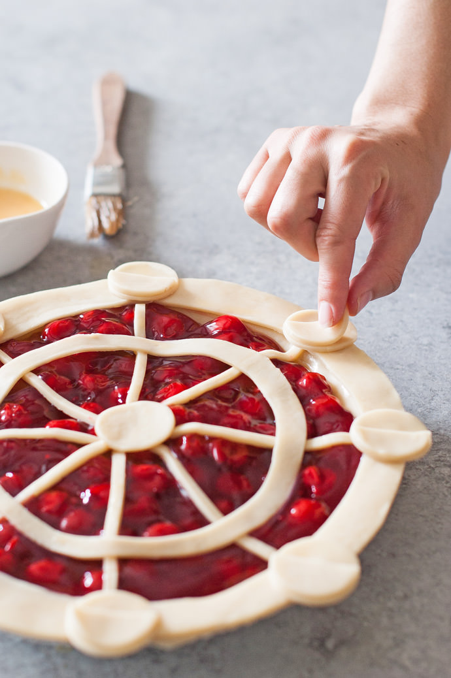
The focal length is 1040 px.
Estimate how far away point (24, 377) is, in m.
0.597
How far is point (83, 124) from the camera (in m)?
0.978
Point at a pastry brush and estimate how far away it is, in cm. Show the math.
Position in the image: (105, 161)
Opposite edges: (98, 236), (110, 72)
Size in pixels = sqrt((110 - 98)^2 + (236 - 72)^2) = 164 px
Actual size: about 13.5 cm
Depth = focal length * actual size / size in pixels = 1040 * 13.5 / 164 = 85.6 cm
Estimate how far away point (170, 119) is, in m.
0.998
